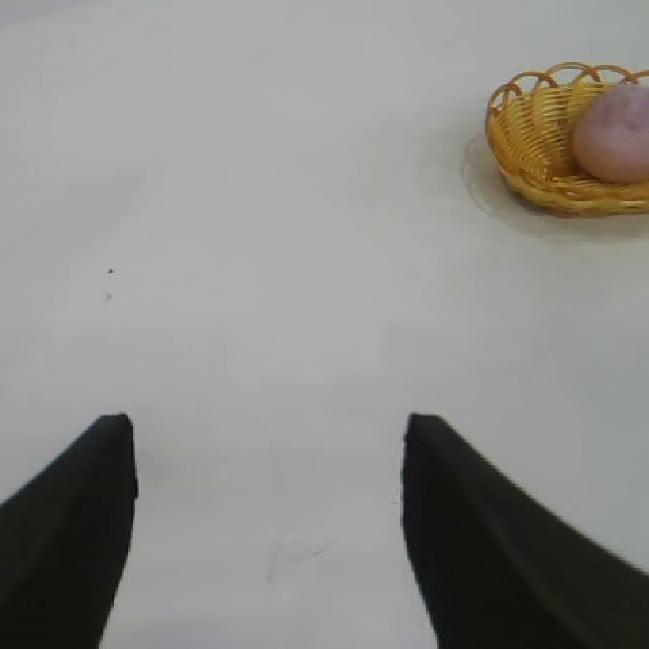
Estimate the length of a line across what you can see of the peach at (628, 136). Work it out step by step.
Physical size ≈ 5.9 cm
Endpoints: (628, 83), (628, 183)
Size in the image = 183 − 83 = 100 px
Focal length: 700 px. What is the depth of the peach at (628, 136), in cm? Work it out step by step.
Depth = focal length × physical size / size in the image = 700 × 5.9 / 100 = 41.3 cm
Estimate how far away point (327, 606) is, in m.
0.291
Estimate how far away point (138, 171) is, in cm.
45.3
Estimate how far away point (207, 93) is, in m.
0.503
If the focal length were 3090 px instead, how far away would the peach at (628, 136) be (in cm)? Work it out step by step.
Depth = focal length × physical size / size in the image = 3090 × 5.9 / 100 = 182.3 cm
